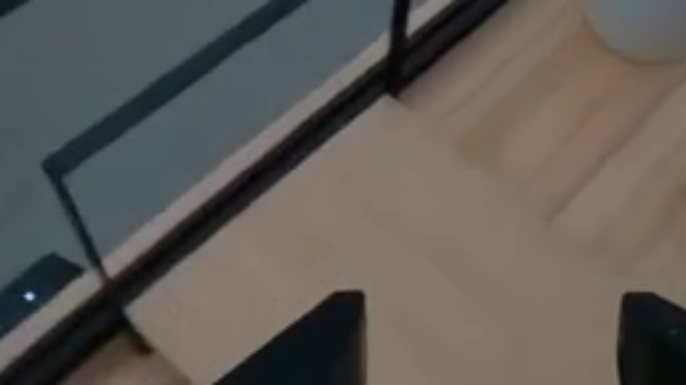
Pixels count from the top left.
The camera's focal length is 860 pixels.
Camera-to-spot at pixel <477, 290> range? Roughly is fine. 45 centimeters
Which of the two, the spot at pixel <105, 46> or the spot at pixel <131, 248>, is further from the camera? the spot at pixel <105, 46>
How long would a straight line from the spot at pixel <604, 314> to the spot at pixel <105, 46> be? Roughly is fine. 140 centimeters
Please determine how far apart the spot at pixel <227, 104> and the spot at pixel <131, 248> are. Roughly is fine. 114 centimeters
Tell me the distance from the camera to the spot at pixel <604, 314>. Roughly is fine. 45 centimeters
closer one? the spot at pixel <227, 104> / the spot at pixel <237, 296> the spot at pixel <237, 296>
